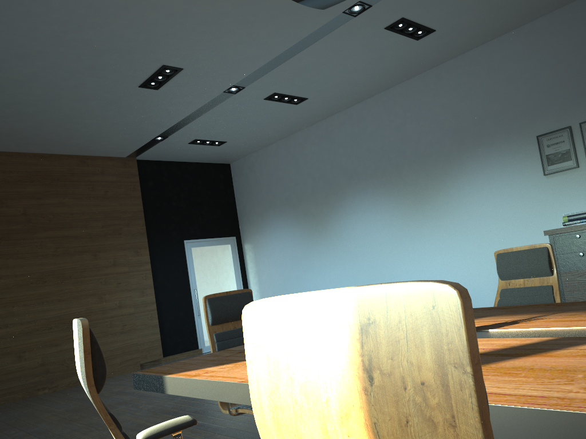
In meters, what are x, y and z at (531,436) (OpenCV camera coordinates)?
(0.51, 0.41, 1.08)

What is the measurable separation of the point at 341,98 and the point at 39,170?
487 cm

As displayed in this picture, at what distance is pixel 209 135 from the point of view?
27.8 feet

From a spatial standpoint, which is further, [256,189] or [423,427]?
[256,189]

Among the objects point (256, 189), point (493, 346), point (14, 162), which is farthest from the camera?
point (256, 189)

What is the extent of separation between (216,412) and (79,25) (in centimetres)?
379

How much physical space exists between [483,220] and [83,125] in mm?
5632

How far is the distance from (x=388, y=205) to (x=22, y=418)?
561cm

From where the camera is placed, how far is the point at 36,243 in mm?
7814

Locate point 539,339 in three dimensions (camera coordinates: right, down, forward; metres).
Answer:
(0.88, 0.34, 1.80)

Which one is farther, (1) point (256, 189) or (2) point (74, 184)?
(1) point (256, 189)

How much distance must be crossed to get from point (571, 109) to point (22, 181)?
7.64m

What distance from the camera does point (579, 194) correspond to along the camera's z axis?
18.9 ft

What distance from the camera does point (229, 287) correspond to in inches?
401

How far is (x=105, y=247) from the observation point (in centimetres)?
852

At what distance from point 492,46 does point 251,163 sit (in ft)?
16.7

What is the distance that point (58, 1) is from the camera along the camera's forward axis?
422cm

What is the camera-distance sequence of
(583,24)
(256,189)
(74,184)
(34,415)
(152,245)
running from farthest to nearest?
1. (256,189)
2. (152,245)
3. (74,184)
4. (34,415)
5. (583,24)

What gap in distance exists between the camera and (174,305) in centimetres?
931

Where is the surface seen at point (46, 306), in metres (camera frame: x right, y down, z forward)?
(-3.78, 0.97, 7.77)

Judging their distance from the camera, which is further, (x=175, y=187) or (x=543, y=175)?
(x=175, y=187)

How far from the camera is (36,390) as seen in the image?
7473mm

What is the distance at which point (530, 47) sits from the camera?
6.04 metres
